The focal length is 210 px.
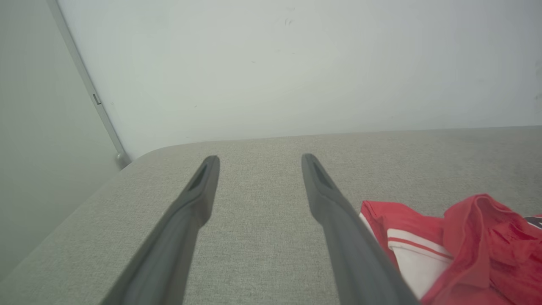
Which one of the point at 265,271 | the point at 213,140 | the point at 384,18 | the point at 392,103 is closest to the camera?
the point at 265,271

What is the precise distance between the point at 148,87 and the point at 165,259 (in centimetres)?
74.6

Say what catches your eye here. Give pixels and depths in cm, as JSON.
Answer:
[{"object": "thin metal strip", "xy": [92, 90], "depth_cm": 67.7}]

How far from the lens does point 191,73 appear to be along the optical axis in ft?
2.081

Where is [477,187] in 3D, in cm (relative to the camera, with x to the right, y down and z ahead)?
(28.5, 5.8, 27.4)

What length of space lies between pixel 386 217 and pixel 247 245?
15.6cm

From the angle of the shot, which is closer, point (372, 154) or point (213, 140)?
point (372, 154)

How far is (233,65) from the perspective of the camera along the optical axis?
610mm

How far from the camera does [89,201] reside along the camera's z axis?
36.7 cm

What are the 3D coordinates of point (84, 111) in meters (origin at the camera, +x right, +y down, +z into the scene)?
(-0.608, -0.112, 0.652)

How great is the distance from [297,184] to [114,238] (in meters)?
0.267

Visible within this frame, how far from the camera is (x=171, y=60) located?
0.619 metres

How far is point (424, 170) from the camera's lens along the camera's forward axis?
1.051 ft

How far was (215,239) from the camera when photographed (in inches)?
9.86

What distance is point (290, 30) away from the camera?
55.1cm

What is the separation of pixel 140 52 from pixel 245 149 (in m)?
0.474

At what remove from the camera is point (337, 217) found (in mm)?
69

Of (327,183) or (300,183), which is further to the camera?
(300,183)
